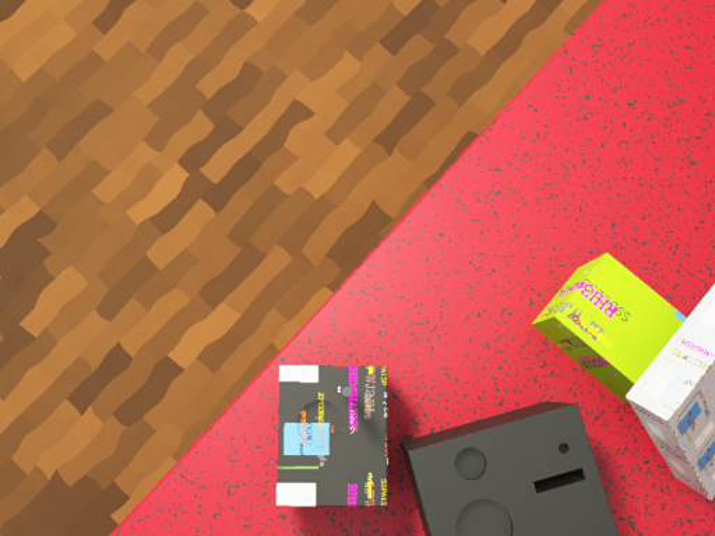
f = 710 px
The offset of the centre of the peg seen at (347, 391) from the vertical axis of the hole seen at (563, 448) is 12.8 cm.
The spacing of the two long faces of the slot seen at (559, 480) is 0.7 cm.
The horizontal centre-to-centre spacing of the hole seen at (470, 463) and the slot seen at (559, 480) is 5.1 cm.
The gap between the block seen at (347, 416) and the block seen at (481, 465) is 1.1 cm.
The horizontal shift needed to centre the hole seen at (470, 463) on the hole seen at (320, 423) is 8.9 cm.
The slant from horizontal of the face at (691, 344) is 44 deg.
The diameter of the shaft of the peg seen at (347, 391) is 0.5 cm.
